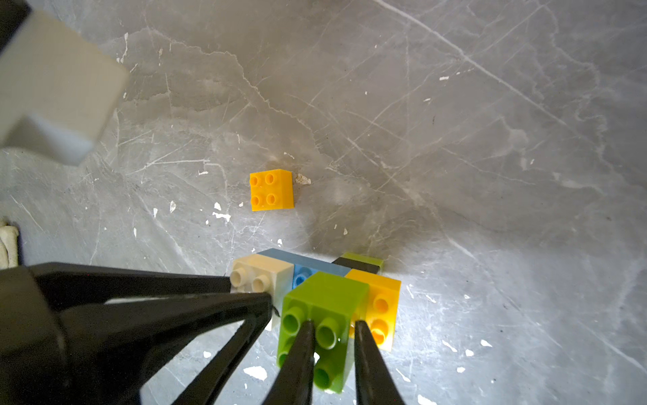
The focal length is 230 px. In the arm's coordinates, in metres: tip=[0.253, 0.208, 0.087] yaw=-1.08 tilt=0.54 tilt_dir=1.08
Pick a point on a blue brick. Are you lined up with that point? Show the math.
Blue brick: at (306, 265)
Where the gripper would land: (333, 332)
Offset right in the picture ≈ -0.028 m
Offset up in the picture ≈ 0.015 m
Picture right, in the arm's axes = (cos(yaw), sin(yaw)) = (cos(-1.08), sin(-1.08)) = (0.471, -0.882)
Picture up, in the arm's axes = (-sin(yaw), cos(yaw)) = (0.882, 0.471)
Move = offset right × picture right + offset up × picture up = -0.028 × (0.471, -0.882) + 0.015 × (0.882, 0.471) = (0.000, 0.032) m
New position = tip + move = (0.253, 0.208) + (0.000, 0.032) = (0.253, 0.240) m
Length of the move = √(0.000² + 0.032²) = 0.032 m
Lined up (within 0.02 m)? 0.032 ≥ 0.02, so no
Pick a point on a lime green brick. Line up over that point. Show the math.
Lime green brick: at (353, 256)
Where the gripper would land: (333, 332)
Offset right in the picture ≈ -0.009 m (as if seen from straight overhead; perspective puts the point's pixel right of the landing spot)
Offset up in the picture ≈ 0.011 m
Picture right, in the arm's axes = (cos(yaw), sin(yaw)) = (cos(-1.08), sin(-1.08)) = (0.471, -0.882)
Picture up, in the arm's axes = (-sin(yaw), cos(yaw)) = (0.882, 0.471)
Move = offset right × picture right + offset up × picture up = -0.009 × (0.471, -0.882) + 0.011 × (0.882, 0.471) = (0.005, 0.013) m
New position = tip + move = (0.253, 0.208) + (0.005, 0.013) = (0.258, 0.221) m
Length of the move = √(0.005² + 0.013²) = 0.014 m
Lined up already (within 0.02 m)? 0.014 < 0.02, so yes
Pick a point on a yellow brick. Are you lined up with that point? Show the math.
Yellow brick: at (273, 196)
Where the gripper would land: (333, 332)
Offset right in the picture ≈ -0.072 m
Offset up in the picture ≈ 0.053 m
Picture right, in the arm's axes = (cos(yaw), sin(yaw)) = (cos(-1.08), sin(-1.08)) = (0.471, -0.882)
Picture up, in the arm's axes = (-sin(yaw), cos(yaw)) = (0.882, 0.471)
Move = offset right × picture right + offset up × picture up = -0.072 × (0.471, -0.882) + 0.053 × (0.882, 0.471) = (0.013, 0.088) m
New position = tip + move = (0.253, 0.208) + (0.013, 0.088) = (0.266, 0.296) m
Length of the move = √(0.013² + 0.088²) = 0.089 m
Lined up (within 0.02 m)? 0.089 ≥ 0.02, so no
